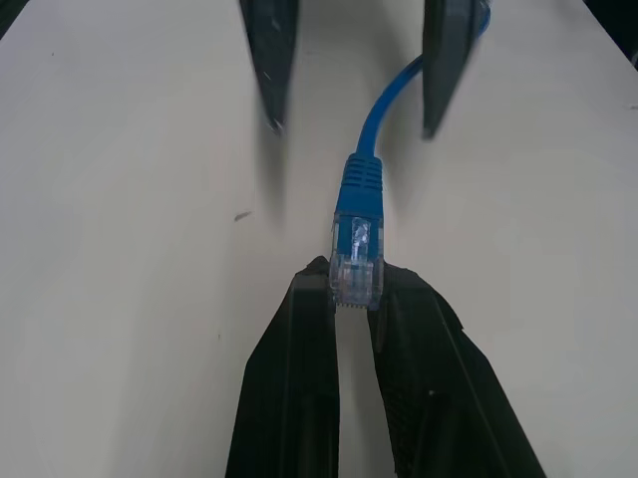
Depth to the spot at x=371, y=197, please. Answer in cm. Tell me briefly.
Along the camera's viewing axis, the spot at x=371, y=197 is 9.2 cm out.

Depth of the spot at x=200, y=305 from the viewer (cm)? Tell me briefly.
Along the camera's viewing axis, the spot at x=200, y=305 is 12.7 cm out.

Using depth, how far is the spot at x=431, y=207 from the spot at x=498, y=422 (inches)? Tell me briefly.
The spot at x=498, y=422 lies at a distance from the spot at x=431, y=207 of about 3.6 in.

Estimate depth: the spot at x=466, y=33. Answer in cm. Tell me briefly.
In this image, the depth of the spot at x=466, y=33 is roughly 9.9 cm.

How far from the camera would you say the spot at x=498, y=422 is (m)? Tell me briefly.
From the lens, the spot at x=498, y=422 is about 0.057 m away.

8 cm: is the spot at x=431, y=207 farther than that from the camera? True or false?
True.

